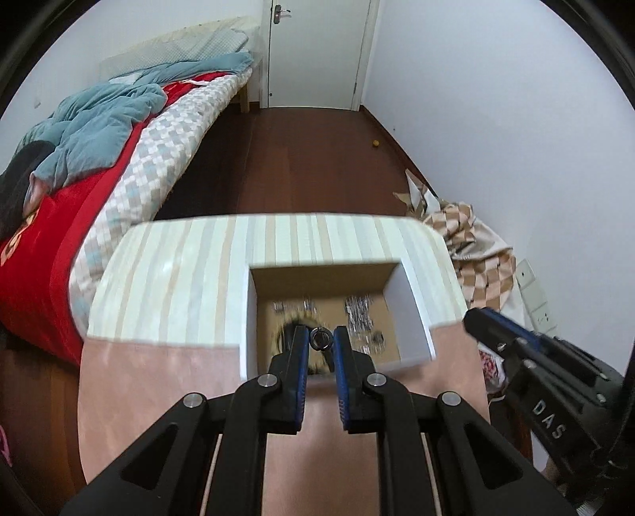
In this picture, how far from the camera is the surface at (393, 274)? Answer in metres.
The surface at (393, 274) is at a depth of 0.289 m.
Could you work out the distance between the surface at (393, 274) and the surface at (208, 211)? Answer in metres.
From the surface at (393, 274) to the surface at (208, 211) it is 0.967 m.
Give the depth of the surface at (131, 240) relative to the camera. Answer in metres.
The distance from the camera to the surface at (131, 240) is 0.331 m.
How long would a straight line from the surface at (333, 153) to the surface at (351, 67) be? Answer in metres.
The distance of the surface at (333, 153) from the surface at (351, 67) is about 1.080 m.
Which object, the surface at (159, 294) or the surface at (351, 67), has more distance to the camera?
Seen from the camera, of the surface at (159, 294) and the surface at (351, 67) the further one is the surface at (351, 67).
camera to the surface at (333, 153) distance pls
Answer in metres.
The distance from the camera to the surface at (333, 153) is 1.385 m.
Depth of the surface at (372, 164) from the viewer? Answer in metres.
From where the picture was taken, the surface at (372, 164) is about 1.369 m away.
